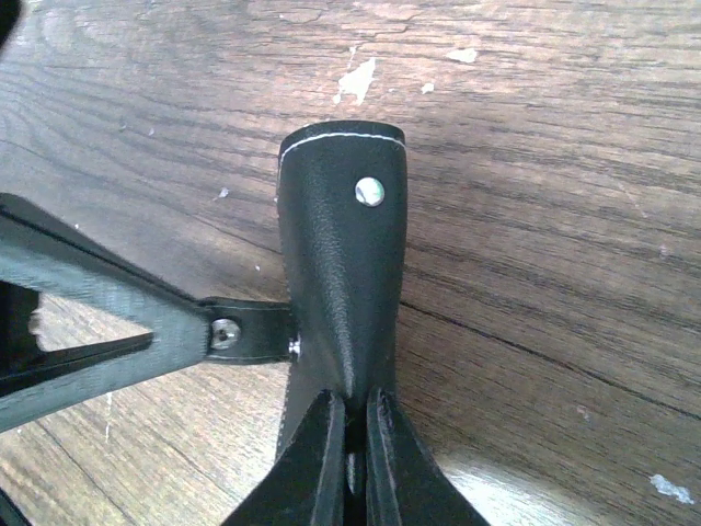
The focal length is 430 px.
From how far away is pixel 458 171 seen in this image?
14.9 cm

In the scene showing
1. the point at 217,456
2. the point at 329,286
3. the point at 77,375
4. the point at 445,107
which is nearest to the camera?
the point at 329,286

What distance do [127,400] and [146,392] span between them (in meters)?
0.013

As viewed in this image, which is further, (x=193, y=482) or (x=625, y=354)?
(x=193, y=482)

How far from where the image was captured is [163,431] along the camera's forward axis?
19.1 centimetres

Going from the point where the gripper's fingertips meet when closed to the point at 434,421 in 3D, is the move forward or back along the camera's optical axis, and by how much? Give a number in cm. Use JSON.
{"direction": "forward", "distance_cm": 4.4}

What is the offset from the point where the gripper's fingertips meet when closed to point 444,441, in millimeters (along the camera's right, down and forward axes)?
(29, 23, 42)

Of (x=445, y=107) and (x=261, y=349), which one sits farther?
(x=445, y=107)

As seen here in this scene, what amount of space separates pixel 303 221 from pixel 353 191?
0.013 meters

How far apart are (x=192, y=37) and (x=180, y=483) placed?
21.9cm

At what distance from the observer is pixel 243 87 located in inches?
7.97

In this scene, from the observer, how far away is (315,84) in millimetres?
183

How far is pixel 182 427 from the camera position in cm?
18.7

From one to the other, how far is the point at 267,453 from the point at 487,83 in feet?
0.523

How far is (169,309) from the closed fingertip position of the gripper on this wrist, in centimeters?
6.3

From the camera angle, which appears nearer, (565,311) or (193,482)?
(565,311)

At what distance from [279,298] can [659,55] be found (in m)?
0.151

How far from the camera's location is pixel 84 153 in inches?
9.98

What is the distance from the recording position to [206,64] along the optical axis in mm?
217

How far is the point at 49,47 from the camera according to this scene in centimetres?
29.3

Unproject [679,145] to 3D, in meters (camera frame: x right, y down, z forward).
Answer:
(0.095, -0.034, 0.121)

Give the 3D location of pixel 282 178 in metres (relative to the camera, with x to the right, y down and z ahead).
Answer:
(-0.016, -0.020, 0.101)

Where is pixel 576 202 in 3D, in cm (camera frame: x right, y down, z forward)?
(7.0, -1.9, 13.1)

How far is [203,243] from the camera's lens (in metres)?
0.198

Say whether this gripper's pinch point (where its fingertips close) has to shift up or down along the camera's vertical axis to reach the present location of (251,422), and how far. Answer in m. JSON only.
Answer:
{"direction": "down", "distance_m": 0.030}

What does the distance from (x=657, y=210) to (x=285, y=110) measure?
0.474 feet

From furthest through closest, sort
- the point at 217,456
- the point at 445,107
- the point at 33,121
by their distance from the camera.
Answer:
1. the point at 33,121
2. the point at 217,456
3. the point at 445,107
